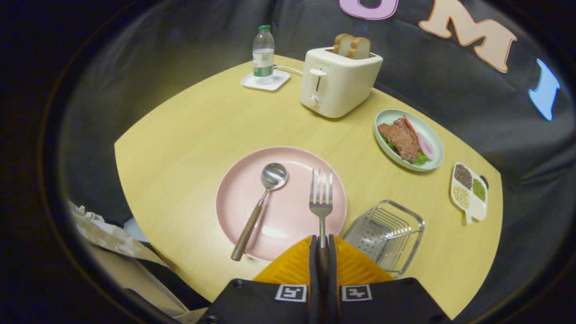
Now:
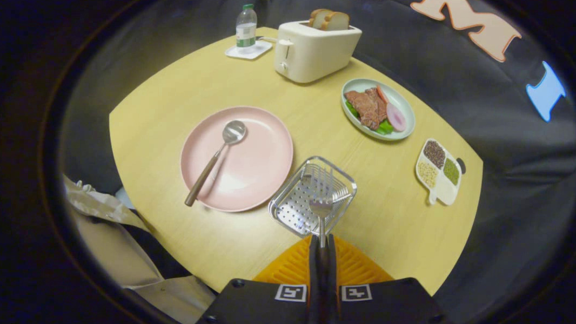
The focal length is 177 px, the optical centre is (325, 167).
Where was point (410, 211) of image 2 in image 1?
[452, 234]
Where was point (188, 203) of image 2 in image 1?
[235, 257]
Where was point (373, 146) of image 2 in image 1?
[412, 179]
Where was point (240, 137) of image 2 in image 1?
[282, 182]
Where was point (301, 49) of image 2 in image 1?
[334, 81]
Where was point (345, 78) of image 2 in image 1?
[372, 110]
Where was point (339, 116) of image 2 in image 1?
[375, 152]
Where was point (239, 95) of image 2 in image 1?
[267, 132]
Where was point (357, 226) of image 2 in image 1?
[411, 257]
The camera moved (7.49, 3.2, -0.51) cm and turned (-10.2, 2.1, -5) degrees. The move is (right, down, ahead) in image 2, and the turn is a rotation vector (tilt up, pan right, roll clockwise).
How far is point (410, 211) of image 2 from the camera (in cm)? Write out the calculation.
Match in image 1: (452, 234)
Lens distortion: too large to triangulate
Depth ≈ 32.6 cm
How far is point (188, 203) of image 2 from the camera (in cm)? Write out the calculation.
Match in image 1: (235, 257)
Lens distortion: too large to triangulate
Depth ≈ 20.4 cm
